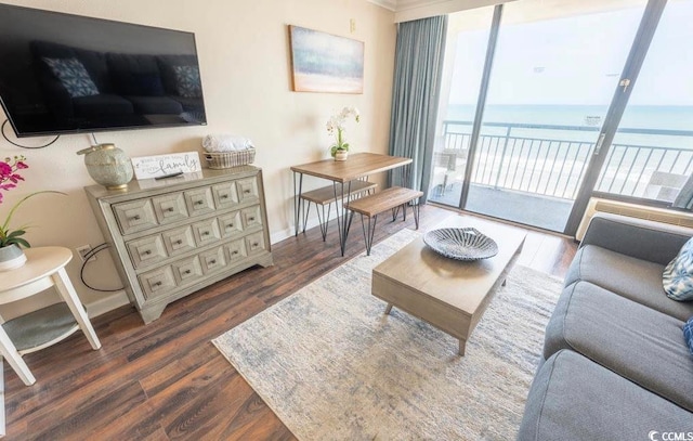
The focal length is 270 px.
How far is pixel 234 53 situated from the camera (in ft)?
6.70

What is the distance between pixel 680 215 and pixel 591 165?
2.40ft

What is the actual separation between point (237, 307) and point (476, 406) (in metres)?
1.53

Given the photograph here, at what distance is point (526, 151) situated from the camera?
3.68 meters

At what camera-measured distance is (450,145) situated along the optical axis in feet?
12.4

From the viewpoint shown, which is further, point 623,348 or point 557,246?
point 557,246

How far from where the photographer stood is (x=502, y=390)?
4.33 ft

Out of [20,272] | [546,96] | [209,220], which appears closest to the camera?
[20,272]

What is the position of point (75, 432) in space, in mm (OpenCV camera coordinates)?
(-1169, 914, 1150)

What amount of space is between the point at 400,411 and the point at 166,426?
1.04 meters

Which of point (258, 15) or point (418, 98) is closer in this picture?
point (258, 15)

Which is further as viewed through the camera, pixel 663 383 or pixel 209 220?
pixel 209 220

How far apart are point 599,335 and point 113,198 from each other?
2.36 metres

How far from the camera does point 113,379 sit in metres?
1.38

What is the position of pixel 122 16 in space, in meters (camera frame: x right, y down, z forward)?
(-1.29, -1.17, 1.54)

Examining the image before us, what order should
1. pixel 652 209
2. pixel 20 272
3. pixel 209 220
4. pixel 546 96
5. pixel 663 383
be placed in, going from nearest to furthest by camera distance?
pixel 663 383 → pixel 20 272 → pixel 209 220 → pixel 652 209 → pixel 546 96

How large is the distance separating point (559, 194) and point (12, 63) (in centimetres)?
505

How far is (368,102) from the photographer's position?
10.9 ft

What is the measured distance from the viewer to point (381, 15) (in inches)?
121

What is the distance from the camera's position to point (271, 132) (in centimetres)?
243

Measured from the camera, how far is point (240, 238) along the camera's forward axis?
6.78ft

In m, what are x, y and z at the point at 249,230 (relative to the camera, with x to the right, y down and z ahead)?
(-0.76, 0.08, 2.09)

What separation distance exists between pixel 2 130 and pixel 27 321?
1.02 metres
